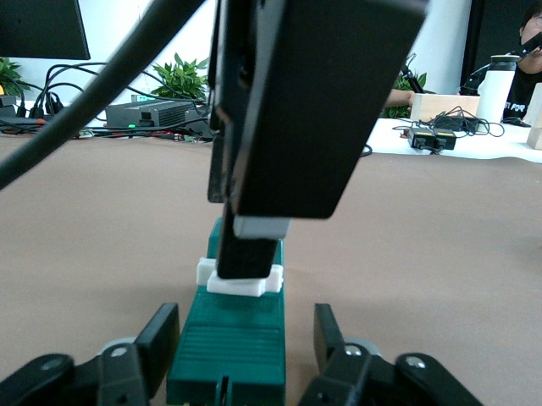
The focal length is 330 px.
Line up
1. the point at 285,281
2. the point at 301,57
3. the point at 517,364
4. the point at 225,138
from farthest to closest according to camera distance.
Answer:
1. the point at 285,281
2. the point at 517,364
3. the point at 225,138
4. the point at 301,57

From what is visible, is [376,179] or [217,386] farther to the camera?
[376,179]

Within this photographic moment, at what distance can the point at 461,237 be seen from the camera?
298mm

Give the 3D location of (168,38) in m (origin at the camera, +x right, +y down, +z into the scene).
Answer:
(-0.026, -0.042, 0.081)

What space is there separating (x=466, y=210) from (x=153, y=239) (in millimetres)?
326

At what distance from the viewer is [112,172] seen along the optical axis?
44.2 centimetres

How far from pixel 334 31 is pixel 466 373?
168 millimetres

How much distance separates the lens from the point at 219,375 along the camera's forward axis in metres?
0.117

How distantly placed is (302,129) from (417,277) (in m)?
0.189

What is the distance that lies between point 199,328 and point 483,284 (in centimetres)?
20.2

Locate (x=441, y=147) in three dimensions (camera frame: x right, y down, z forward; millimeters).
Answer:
(359, -127, 696)

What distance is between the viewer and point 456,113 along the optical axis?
1.077 metres

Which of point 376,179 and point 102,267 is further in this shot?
point 376,179

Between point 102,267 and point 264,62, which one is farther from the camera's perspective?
point 102,267

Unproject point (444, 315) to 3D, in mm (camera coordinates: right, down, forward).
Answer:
(104, 66, 198)

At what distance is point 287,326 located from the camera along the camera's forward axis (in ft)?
0.606

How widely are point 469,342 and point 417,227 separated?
0.151m

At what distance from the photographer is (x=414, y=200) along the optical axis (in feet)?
1.259

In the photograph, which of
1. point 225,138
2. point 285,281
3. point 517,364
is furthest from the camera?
point 285,281

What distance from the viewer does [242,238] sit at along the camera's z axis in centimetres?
12.6

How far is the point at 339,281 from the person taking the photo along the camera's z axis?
0.746 feet

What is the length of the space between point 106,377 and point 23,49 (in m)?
0.917

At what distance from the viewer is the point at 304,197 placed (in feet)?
0.333
